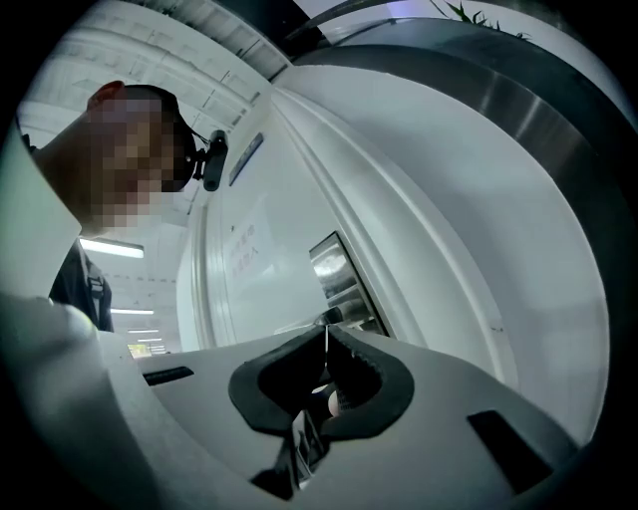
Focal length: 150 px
Which is the more distant of the spot at (405, 312) and the spot at (402, 151)? Answer: It would be the spot at (402, 151).
how much behind the spot at (377, 193) is the spot at (202, 318) Answer: The spot at (202, 318) sits 0.377m further back.
Say the depth of the spot at (184, 217). Answer: The depth is 1.053m.
